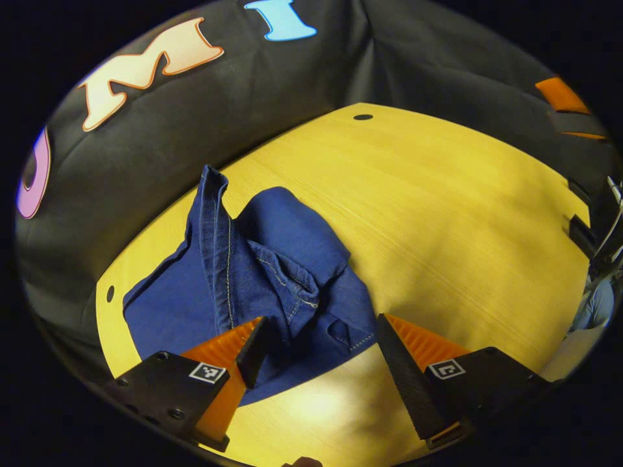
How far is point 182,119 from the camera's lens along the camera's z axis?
12.17 inches

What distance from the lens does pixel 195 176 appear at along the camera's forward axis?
433mm

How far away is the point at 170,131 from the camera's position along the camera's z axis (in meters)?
0.31

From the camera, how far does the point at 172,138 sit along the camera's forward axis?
32.8cm

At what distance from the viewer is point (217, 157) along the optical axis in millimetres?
436

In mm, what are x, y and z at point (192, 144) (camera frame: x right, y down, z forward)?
(-269, -226, 370)

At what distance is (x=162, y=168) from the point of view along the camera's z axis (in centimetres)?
35.9

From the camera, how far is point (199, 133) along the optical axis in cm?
36.2

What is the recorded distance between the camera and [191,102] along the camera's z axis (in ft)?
0.96

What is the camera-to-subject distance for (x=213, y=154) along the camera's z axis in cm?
42.3

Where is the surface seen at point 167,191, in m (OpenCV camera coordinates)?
(-0.351, -0.116, 0.407)
